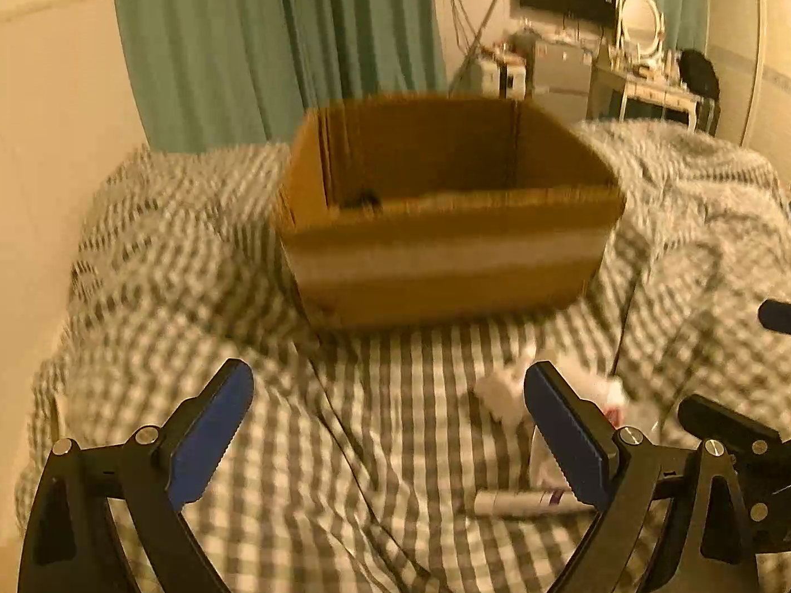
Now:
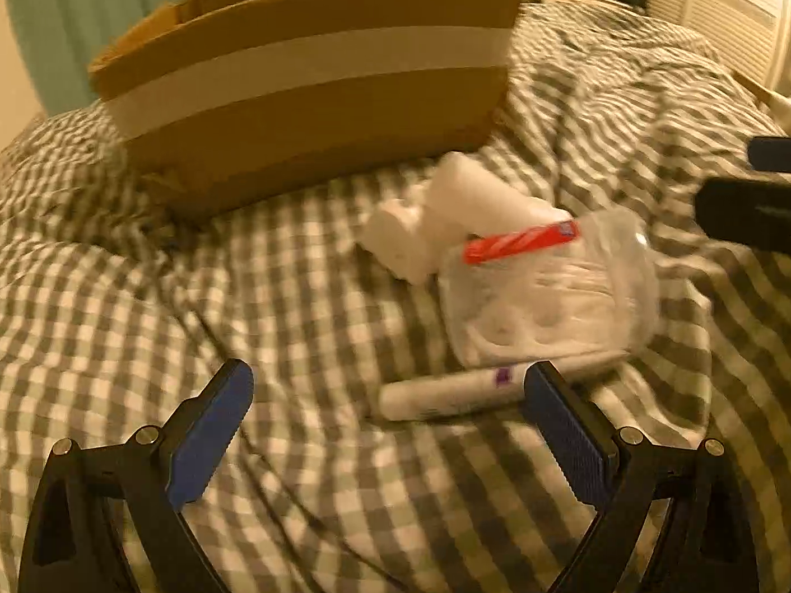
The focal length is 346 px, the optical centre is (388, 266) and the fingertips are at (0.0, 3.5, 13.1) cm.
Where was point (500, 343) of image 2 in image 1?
[557, 478]
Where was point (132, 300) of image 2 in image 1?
[289, 405]
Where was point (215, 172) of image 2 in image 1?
[366, 316]
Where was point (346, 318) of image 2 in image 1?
[457, 444]
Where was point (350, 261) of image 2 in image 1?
[465, 402]
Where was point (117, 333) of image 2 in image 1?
[281, 433]
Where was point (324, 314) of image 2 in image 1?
[442, 438]
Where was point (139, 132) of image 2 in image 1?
[317, 284]
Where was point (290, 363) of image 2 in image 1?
[413, 469]
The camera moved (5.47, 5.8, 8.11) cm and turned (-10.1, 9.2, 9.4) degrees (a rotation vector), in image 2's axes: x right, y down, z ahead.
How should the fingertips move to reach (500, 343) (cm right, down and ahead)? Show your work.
In image 1: (557, 478)
Lens distortion: too large to triangulate
Depth by eye ≈ 14.0 cm
Right of the camera ≈ 4.8 cm
Down from the camera ≈ 3.3 cm
From the fingertips = (right, down, depth) - fingertips = (4.8, 3.3, 14.0) - (0.0, 3.5, 13.1) = (4.8, -0.2, 0.9) cm
Between the fingers? maybe
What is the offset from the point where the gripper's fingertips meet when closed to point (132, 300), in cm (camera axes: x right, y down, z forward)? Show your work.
In image 1: (289, 405)
Lens distortion: too large to triangulate
Depth by eye ≈ 17.1 cm
Right of the camera ≈ -15.9 cm
Down from the camera ≈ 2.1 cm
From the fingertips = (right, down, depth) - fingertips = (-15.9, 2.1, 17.1) - (0.0, 3.5, 13.1) = (-15.9, -1.4, 4.0) cm
Between the fingers? no
